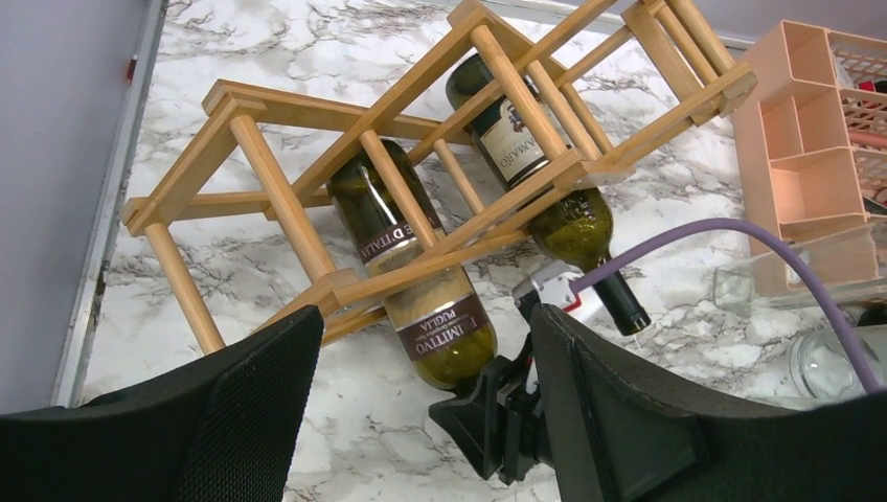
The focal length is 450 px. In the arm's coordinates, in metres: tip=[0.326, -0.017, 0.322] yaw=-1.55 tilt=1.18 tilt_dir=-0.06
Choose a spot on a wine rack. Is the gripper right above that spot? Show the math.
Wine rack: at (608, 157)
Going straight down, the gripper lands at: (375, 367)
Offset right in the image ≈ 0.155 m
Offset up in the image ≈ 0.142 m
Image right, in the arm's axes = (cos(yaw), sin(yaw)) = (cos(-1.55), sin(-1.55)) = (0.021, -1.000)
Image up, in the arm's axes = (-sin(yaw), cos(yaw)) = (1.000, 0.021)
Move = offset right × image right + offset up × image up = 0.155 × (0.021, -1.000) + 0.142 × (1.000, 0.021) = (0.145, -0.152) m
Target = tip + move = (0.326, -0.017) + (0.145, -0.152) = (0.471, -0.169) m
Distance to move = √(0.145² + (-0.152)²) = 0.210 m
Lined up (within 0.02 m)? 0.210 ≥ 0.02, so no
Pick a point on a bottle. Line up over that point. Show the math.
Bottle: at (571, 229)
Going straight down, the gripper lands at: (375, 367)
Offset right in the image ≈ 0.157 m
Offset up in the image ≈ 0.111 m
Image right, in the arm's axes = (cos(yaw), sin(yaw)) = (cos(-1.55), sin(-1.55)) = (0.021, -1.000)
Image up, in the arm's axes = (-sin(yaw), cos(yaw)) = (1.000, 0.021)
Move = offset right × image right + offset up × image up = 0.157 × (0.021, -1.000) + 0.111 × (1.000, 0.021) = (0.114, -0.155) m
Target = tip + move = (0.326, -0.017) + (0.114, -0.155) = (0.440, -0.172) m
Distance to move = √(0.114² + (-0.155)²) = 0.192 m
Lined up before moving (within 0.02 m)? 0.192 ≥ 0.02, so no
